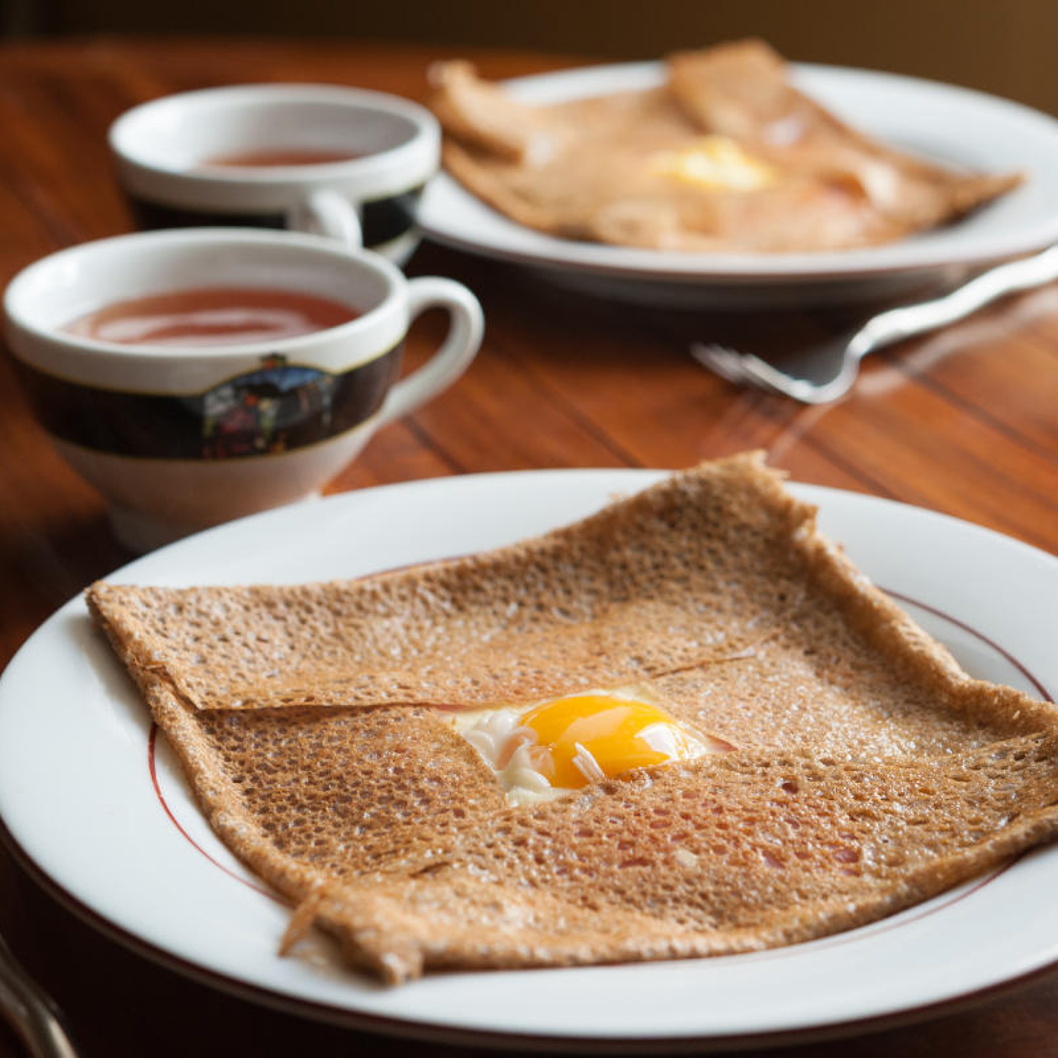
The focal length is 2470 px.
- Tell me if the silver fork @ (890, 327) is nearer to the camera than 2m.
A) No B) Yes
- B) Yes
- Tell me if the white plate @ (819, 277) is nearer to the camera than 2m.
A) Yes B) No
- A) Yes
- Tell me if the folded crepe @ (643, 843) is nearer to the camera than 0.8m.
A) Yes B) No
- A) Yes
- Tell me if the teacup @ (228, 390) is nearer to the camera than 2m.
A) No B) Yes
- B) Yes
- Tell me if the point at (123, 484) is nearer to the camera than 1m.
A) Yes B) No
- A) Yes
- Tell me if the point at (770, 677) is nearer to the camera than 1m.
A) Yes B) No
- A) Yes
